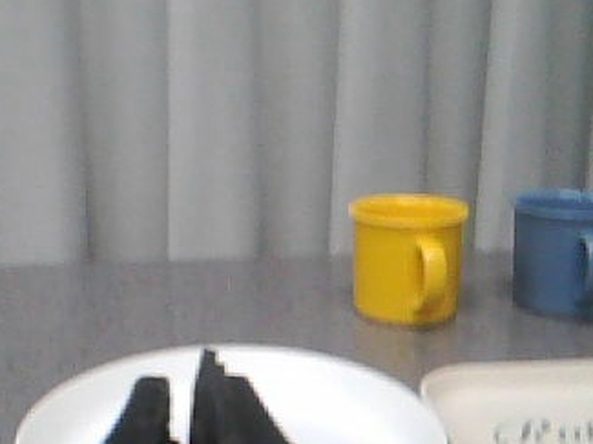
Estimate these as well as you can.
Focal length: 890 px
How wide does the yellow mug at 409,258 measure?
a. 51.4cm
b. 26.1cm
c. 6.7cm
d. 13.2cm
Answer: c
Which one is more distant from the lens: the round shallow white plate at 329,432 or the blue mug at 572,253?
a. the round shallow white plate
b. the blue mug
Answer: b
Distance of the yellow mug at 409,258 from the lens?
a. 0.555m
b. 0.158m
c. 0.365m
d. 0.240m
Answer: a
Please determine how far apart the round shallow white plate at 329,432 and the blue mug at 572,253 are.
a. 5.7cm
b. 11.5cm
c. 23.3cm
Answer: c
